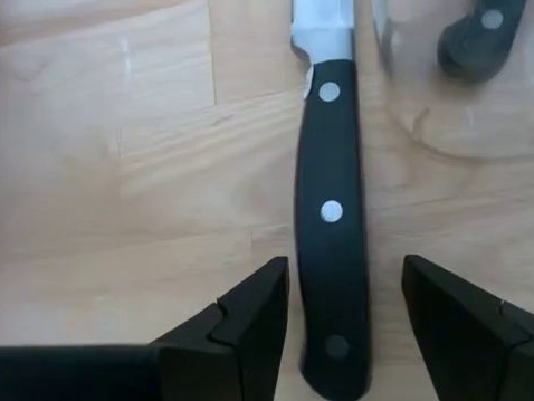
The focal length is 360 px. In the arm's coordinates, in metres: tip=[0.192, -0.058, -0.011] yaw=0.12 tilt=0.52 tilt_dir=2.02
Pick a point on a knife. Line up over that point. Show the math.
Knife: pixel (330, 263)
Going straight down, the gripper lands at: (343, 268)
Offset right in the image ≈ -0.003 m
Offset up in the image ≈ 0.001 m
Image right, in the arm's axes = (cos(yaw), sin(yaw)) = (cos(0.12), sin(0.12)) = (0.993, 0.120)
Image up, in the arm's axes = (-sin(yaw), cos(yaw)) = (-0.120, 0.993)
Move = offset right * image right + offset up * image up = -0.003 * (0.993, 0.120) + 0.001 * (-0.120, 0.993) = (-0.003, 0.001) m
Target = tip + move = (0.192, -0.058) + (-0.003, 0.001) = (0.189, -0.057) m
Length of the move = sqrt((-0.003)^2 + 0.001^2) = 0.003 m
Lined up already (within 0.02 m)? 0.003 < 0.02, so yes
